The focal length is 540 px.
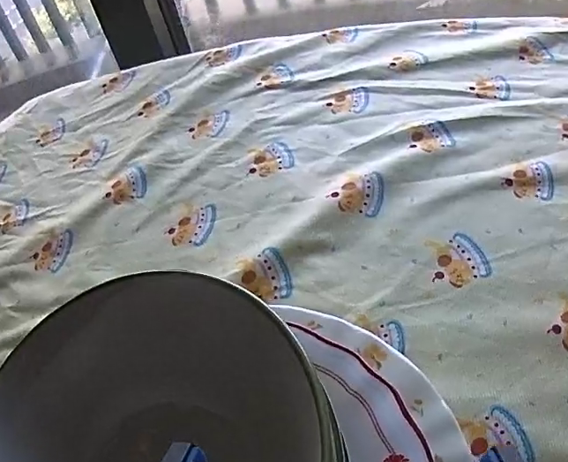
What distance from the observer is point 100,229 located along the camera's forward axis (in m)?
0.393

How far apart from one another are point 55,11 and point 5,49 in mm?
345

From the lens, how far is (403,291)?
302mm

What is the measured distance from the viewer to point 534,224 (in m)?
0.315

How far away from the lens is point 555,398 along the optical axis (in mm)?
239

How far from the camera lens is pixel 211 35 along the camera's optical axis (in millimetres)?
747

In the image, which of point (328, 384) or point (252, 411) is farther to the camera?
point (328, 384)

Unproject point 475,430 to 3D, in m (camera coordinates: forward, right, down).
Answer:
(0.239, 0.093, 0.095)

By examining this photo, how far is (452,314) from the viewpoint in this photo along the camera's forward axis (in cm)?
28.5

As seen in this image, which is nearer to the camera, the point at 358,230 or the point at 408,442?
the point at 408,442

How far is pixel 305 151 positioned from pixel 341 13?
0.396m

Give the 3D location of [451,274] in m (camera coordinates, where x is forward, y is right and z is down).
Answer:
(0.303, 0.096, 0.024)

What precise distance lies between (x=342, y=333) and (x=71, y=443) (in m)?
0.130

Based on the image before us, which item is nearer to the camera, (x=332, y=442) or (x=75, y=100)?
(x=332, y=442)

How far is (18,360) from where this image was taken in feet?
0.559

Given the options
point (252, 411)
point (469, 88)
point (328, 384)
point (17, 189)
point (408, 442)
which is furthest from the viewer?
point (17, 189)

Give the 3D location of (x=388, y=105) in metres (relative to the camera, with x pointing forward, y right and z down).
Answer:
(0.420, 0.081, -0.101)

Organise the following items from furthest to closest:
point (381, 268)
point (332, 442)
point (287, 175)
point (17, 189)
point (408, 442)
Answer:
1. point (17, 189)
2. point (287, 175)
3. point (381, 268)
4. point (408, 442)
5. point (332, 442)

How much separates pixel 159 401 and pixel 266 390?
1.83 inches

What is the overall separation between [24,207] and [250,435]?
376 mm

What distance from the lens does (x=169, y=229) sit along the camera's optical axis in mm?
379

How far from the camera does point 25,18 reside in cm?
215.2

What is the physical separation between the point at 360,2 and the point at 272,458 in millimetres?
677
